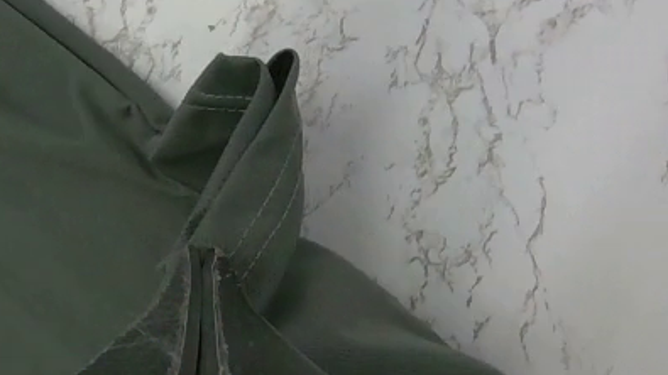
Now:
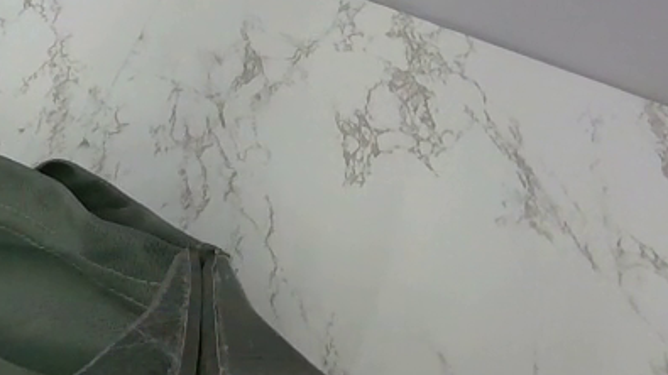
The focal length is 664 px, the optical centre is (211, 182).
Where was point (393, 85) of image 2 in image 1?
out of view
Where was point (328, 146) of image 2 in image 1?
[649, 115]
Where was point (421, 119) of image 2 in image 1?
out of view
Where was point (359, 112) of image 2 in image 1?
out of view
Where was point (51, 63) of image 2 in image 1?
out of view
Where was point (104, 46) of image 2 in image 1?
out of view
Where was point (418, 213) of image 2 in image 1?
out of view
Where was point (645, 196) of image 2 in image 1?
out of view
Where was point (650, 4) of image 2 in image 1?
out of view
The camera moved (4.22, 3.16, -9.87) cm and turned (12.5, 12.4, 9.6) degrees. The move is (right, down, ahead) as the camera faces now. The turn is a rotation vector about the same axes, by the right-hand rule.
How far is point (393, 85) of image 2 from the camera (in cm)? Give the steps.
Match in image 1: out of view, so can't triangulate
Estimated depth ≈ 41.1 cm
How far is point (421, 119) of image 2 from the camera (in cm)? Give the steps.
Match in image 1: out of view, so can't triangulate
Estimated depth ≈ 40.1 cm
